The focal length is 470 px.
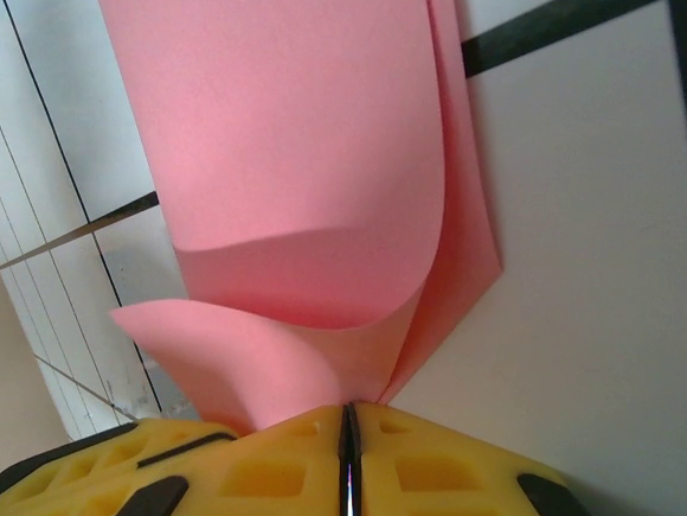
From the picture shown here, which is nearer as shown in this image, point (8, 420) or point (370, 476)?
point (370, 476)

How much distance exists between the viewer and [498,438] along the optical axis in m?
0.070

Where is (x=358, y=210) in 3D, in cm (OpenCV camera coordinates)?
(0.2, -0.7, 7.2)

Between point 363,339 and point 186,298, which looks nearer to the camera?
point 363,339

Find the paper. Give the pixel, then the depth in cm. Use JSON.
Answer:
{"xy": [296, 144], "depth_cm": 7.7}

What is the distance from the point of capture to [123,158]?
13.9 cm

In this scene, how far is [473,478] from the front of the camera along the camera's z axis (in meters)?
0.064

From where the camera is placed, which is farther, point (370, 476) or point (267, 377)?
point (267, 377)

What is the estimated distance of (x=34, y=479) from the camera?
4.66 inches

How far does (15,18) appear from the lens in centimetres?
16.9

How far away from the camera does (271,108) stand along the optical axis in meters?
0.079

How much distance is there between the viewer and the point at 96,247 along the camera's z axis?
191 mm

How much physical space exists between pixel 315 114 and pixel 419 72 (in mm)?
20

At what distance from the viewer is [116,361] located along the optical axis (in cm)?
23.2

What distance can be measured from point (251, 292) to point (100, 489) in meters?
0.056

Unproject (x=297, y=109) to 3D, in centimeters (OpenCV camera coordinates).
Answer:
(-0.7, -2.4, 7.4)

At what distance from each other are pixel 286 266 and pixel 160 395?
13.5 cm

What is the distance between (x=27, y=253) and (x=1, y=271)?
0.208 meters
